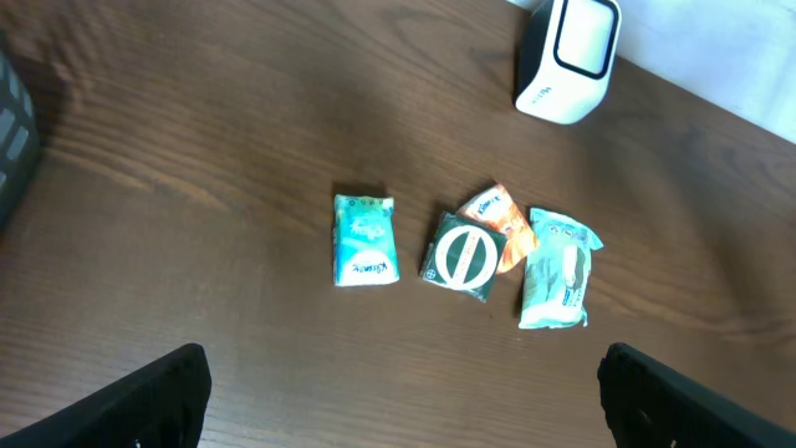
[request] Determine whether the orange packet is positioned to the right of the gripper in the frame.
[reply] Yes
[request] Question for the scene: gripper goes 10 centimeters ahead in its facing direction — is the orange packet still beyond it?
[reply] Yes
